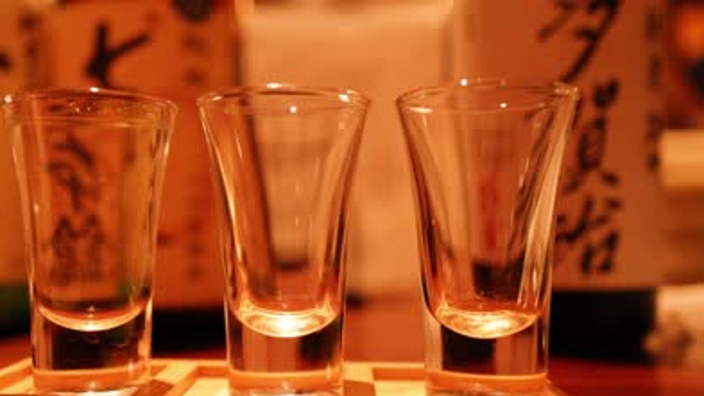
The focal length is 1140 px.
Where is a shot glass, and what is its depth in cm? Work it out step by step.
Location: (488, 230)
Edge pixels: (484, 395), (488, 79)
Apparent size = √((488 − 484)² + (395 − 79)²) = 316 px
True size ≈ 11.6 cm
Distance = focal length × true size ÷ apparent size = 1140 × 11.6 ÷ 316 = 41.8 cm
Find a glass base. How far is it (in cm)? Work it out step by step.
Location: (484, 387)
Edge pixels: (427, 387), (545, 386)
Apparent size = √((545 − 427)² + (387 − 386)²) = 118 px
True size ≈ 4.2 cm
Distance = focal length × true size ÷ apparent size = 1140 × 4.2 ÷ 118 = 40.6 cm
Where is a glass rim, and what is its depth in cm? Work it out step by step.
Location: (486, 86)
Edge pixels: (396, 99), (577, 88)
Apparent size = √((577 − 396)² + (99 − 88)²) = 181 px
True size ≈ 6.6 cm
Distance = focal length × true size ÷ apparent size = 1140 × 6.6 ÷ 181 = 41.6 cm
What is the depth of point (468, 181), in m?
0.426
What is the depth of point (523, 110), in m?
0.417
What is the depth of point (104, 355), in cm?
42.2
